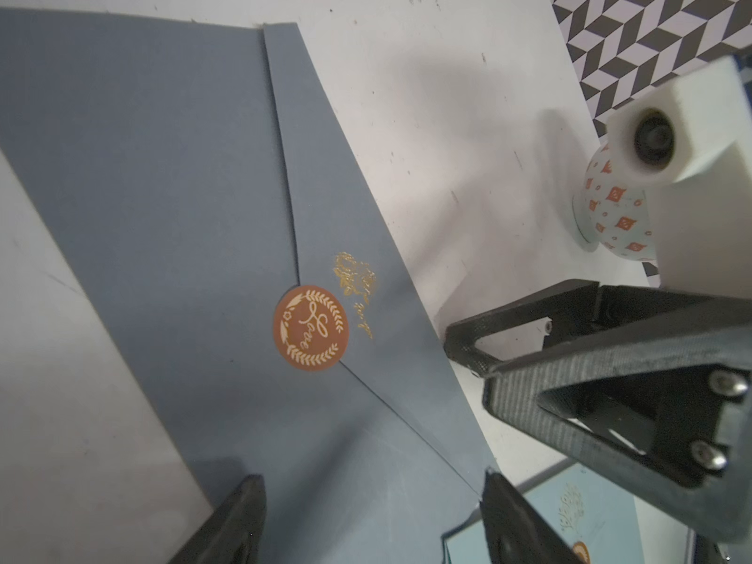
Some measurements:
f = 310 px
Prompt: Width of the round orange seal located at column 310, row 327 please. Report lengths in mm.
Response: 31 mm wide.

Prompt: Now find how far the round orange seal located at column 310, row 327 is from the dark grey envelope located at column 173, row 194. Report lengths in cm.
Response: They're about 6 cm apart.

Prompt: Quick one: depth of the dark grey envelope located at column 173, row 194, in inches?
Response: It's roughly 4 in from the lens.

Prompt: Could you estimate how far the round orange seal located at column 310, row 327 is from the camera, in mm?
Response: Approximately 123 mm.

